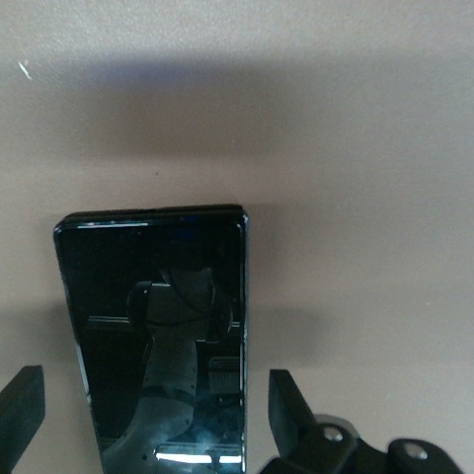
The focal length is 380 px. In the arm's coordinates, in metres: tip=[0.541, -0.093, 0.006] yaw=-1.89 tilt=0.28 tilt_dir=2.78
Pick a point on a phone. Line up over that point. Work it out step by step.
Phone: at (153, 326)
Spot straight below the gripper: (160, 377)
Gap right in the picture ≈ -0.002 m
Gap up in the picture ≈ 0.027 m
Picture right, in the arm's axes = (cos(yaw), sin(yaw)) = (cos(-1.89), sin(-1.89)) = (-0.314, -0.949)
Picture up, in the arm's axes = (-sin(yaw), cos(yaw)) = (0.949, -0.314)
Move = gap right * picture right + gap up * picture up = -0.002 * (-0.314, -0.949) + 0.027 * (0.949, -0.314) = (0.026, -0.007) m
Goal = tip + move = (0.541, -0.093) + (0.026, -0.007) = (0.567, -0.100) m
Distance to move = sqrt(0.026^2 + (-0.007)^2) = 0.027 m
Lined up before moving (within 0.02 m)? 0.027 >= 0.02, so no
